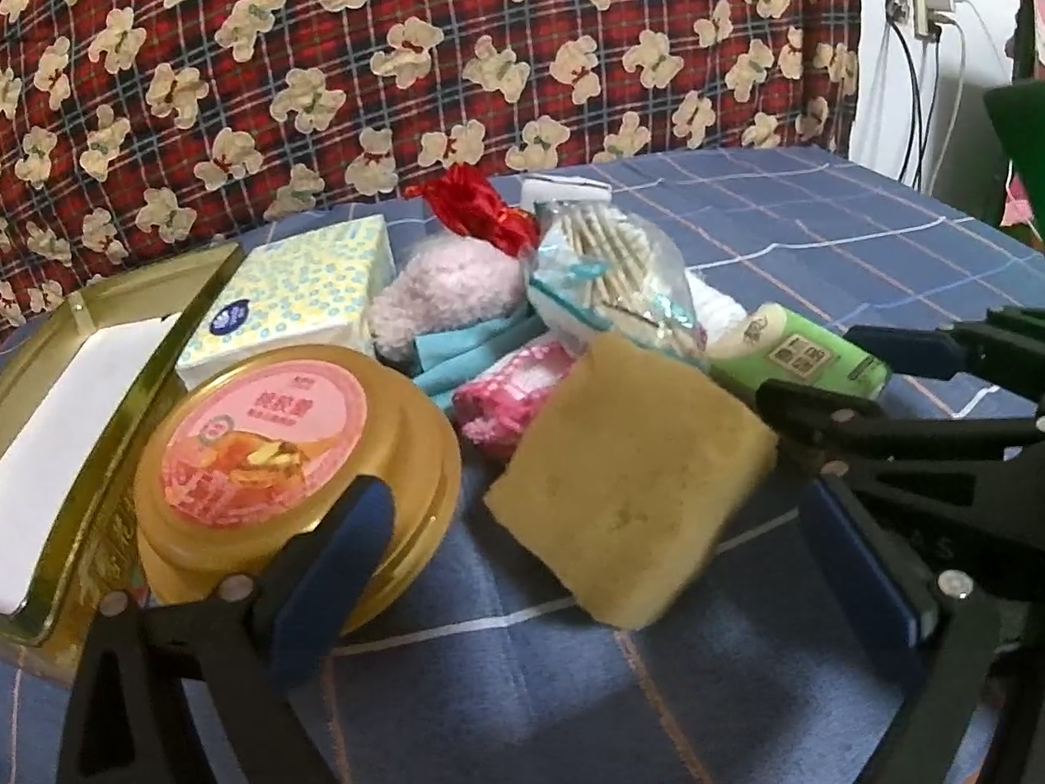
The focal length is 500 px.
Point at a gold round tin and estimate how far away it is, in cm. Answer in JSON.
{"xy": [260, 452], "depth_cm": 11.8}
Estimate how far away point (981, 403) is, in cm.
19.6
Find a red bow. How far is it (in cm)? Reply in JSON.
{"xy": [466, 203], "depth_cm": 19.8}
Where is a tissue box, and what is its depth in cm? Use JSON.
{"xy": [305, 288], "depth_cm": 19.6}
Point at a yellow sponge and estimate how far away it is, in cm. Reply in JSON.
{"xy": [634, 463], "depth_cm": 11.8}
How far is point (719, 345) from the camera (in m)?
0.21
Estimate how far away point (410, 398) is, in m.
0.15
